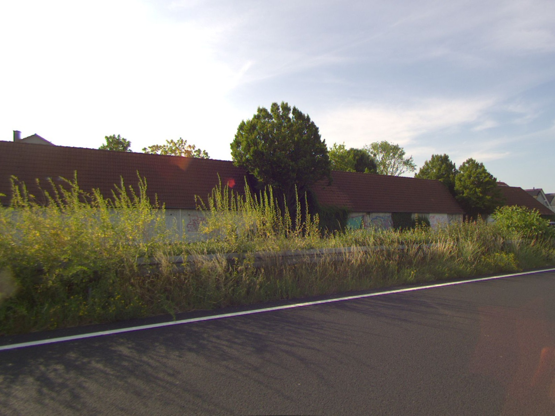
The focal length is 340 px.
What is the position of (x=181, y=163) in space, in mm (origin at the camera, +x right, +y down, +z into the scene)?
(-7518, -3390, 27018)

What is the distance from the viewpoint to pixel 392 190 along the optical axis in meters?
36.8

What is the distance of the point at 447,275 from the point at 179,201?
19968 millimetres

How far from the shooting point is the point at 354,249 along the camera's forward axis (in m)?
7.55

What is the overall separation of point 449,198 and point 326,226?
1935 centimetres

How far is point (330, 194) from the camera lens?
32.0 meters

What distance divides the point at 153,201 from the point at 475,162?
37159mm

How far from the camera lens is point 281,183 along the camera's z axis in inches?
1049

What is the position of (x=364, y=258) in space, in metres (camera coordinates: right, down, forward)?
(2.02, 1.12, 7.87)

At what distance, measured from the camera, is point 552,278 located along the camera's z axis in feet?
26.0

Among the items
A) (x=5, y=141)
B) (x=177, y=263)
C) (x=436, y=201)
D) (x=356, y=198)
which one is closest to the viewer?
(x=177, y=263)

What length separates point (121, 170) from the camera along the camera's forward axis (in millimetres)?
24333

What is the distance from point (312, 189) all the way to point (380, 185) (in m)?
9.35

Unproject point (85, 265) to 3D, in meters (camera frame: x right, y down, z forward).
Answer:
(-2.76, 0.80, 4.95)

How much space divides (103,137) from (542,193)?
82936 mm

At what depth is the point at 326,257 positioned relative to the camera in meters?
7.33

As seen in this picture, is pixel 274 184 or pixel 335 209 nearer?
pixel 274 184

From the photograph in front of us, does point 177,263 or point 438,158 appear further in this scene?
point 438,158

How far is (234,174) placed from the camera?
28.6m

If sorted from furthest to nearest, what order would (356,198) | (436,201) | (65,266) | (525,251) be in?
(436,201) > (356,198) > (525,251) > (65,266)

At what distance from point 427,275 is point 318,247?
2.71m

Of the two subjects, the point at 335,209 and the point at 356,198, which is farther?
the point at 356,198

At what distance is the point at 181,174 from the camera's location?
26.3m
